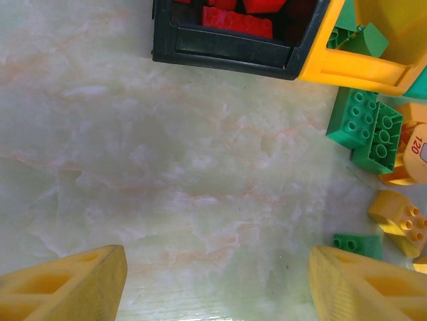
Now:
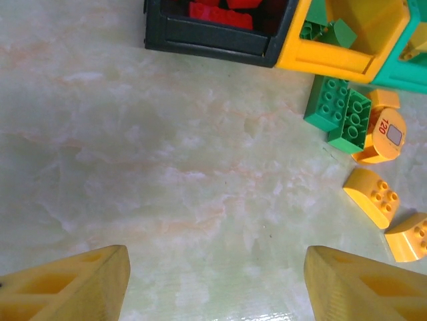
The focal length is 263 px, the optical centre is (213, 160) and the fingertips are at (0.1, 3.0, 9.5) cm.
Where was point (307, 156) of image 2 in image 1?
[329, 177]
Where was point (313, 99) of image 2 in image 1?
[337, 114]
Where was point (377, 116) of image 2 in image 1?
[410, 133]
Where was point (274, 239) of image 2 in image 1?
[291, 270]
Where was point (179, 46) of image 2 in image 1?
[190, 58]
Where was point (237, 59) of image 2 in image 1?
[255, 71]
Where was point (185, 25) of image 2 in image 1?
[197, 34]
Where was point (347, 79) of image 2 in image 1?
[377, 92]
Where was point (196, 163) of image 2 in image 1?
[207, 187]
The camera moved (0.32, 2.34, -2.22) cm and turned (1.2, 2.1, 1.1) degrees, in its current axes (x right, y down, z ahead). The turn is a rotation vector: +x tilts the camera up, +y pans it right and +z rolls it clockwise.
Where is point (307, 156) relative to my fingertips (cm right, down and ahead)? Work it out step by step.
In image 1: (329, 177)
Lens distortion: small
Without the rotation = (329, 177) rotated by (-1.2, -2.1, -1.1) degrees = (318, 180)
Shift in y = 180 - 156 = 24 px
Pixels from centre = 180 - 160 = 20 px
Depth = (focal length * move down - pixels from centre * move ahead) / shift = (263 * 2.34 - 20 * (-2.22)) / 24 = (615.42 - (-44.4)) / 24 = 659.82 / 24 = 27.5 cm
Right of the camera = (x - centre x) * depth / focal length = (307 - 213) * 27.5 / 263 = 9.8 cm
Down from the camera = (y - centre y) * depth / focal length = (156 - 160) * 27.5 / 263 = -0.4 cm
From the fingertips = (right, down, depth) - fingertips = (9.8, -0.4, 27.5) - (0.1, 3.0, 9.5) = (9.7, -3.4, 18.0) cm
Between the fingers? no
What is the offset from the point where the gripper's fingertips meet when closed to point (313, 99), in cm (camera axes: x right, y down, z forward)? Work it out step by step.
In image 1: (337, 114)
Lens distortion: small
Without the rotation = (337, 114) rotated by (-1.2, -2.1, -1.1) degrees = (324, 118)
Shift in y = 118 - 99 = 19 px
Pixels from centre = 118 - 160 = -42 px
Depth = (focal length * move down - pixels from centre * move ahead) / shift = (263 * 2.34 - (-42) * (-2.22)) / 19 = (615.42 - 93.24) / 19 = 522.18 / 19 = 27.5 cm
Right of the camera = (x - centre x) * depth / focal length = (313 - 213) * 27.5 / 263 = 10.5 cm
Down from the camera = (y - centre y) * depth / focal length = (99 - 160) * 27.5 / 263 = -6.4 cm
From the fingertips = (right, down, depth) - fingertips = (10.5, -6.4, 27.5) - (0.1, 3.0, 9.5) = (10.4, -9.4, 18.0) cm
Between the fingers? no
